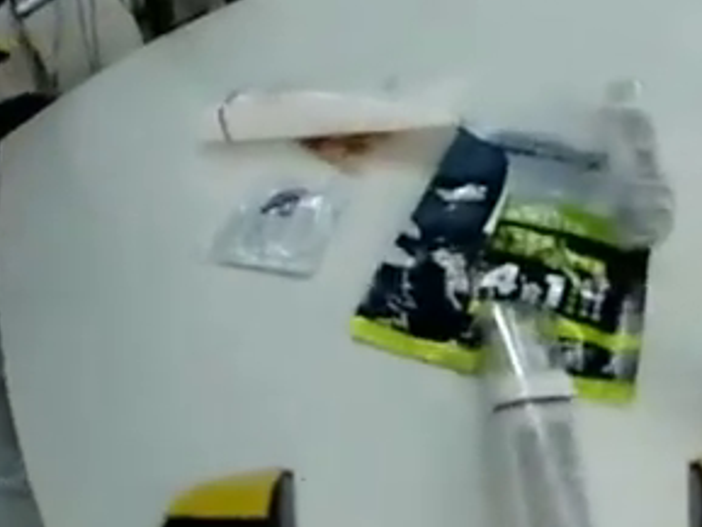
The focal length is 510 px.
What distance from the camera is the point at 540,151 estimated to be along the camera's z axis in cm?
26.0

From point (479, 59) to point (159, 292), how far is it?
273mm

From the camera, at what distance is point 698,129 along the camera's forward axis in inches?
9.92

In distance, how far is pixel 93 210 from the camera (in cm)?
32.6

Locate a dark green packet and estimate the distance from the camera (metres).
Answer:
(508, 285), 0.205 metres

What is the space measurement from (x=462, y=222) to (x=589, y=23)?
0.28 metres

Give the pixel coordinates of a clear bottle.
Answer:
[545, 479]

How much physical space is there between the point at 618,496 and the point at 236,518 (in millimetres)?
125

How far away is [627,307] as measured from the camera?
0.18 m

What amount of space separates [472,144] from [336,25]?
250 millimetres

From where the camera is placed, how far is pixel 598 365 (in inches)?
6.81

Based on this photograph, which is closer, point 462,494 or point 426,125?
point 462,494

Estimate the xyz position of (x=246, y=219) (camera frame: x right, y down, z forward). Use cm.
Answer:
(-5.8, -2.3, 27.6)

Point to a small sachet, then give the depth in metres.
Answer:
[278,229], 0.265 metres

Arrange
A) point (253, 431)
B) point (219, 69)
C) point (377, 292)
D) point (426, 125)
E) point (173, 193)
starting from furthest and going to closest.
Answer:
point (219, 69), point (173, 193), point (426, 125), point (377, 292), point (253, 431)

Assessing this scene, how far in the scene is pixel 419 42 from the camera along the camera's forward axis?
1.270ft

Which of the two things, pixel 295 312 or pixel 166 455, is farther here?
pixel 295 312

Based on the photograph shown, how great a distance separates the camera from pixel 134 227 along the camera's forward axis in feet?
0.99

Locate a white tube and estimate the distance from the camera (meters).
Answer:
[338, 110], 0.290 meters

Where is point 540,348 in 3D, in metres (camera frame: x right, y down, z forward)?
(0.062, 0.029, 0.160)

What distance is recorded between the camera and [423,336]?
0.20 meters
